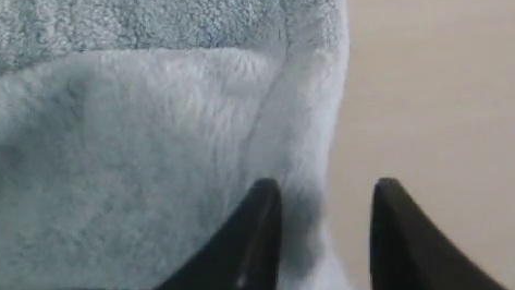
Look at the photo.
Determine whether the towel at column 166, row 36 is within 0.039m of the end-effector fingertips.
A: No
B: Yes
A
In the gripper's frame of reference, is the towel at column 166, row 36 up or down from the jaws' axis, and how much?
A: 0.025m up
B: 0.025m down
A
